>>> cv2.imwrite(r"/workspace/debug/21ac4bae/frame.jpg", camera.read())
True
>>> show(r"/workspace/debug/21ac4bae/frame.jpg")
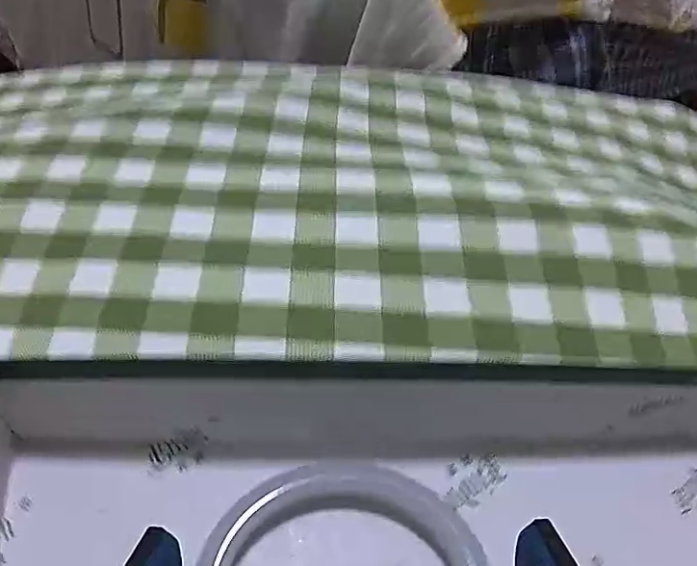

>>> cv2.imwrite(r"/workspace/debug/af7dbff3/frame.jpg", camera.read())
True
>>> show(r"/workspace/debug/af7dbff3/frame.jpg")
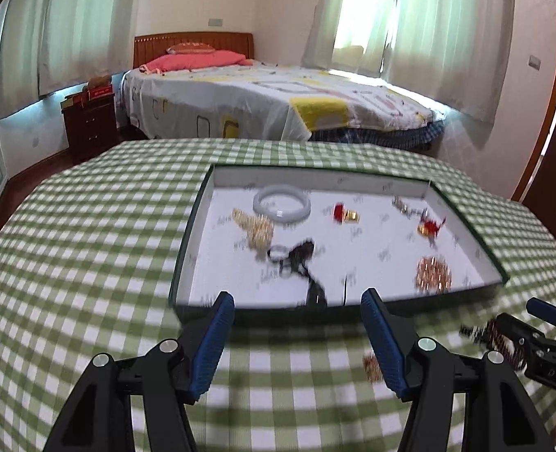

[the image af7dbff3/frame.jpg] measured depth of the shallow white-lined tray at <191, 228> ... 0.224 m
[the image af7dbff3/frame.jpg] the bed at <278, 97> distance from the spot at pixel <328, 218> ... 0.424 m
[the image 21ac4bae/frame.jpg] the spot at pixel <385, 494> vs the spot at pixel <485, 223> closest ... the spot at pixel <385, 494>
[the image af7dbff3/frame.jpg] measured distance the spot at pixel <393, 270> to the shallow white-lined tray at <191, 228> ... 0.204 m
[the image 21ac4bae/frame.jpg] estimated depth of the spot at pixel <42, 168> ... 0.219 m
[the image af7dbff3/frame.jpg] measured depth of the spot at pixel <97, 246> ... 0.231 m
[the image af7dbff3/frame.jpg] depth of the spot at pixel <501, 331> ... 0.164 m
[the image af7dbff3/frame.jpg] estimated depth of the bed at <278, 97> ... 0.574 m
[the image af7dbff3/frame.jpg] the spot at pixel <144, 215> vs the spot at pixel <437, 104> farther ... the spot at pixel <437, 104>
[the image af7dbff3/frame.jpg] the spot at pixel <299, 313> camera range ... 0.164 m
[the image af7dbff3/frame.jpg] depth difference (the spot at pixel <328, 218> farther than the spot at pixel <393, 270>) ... 0.061 m
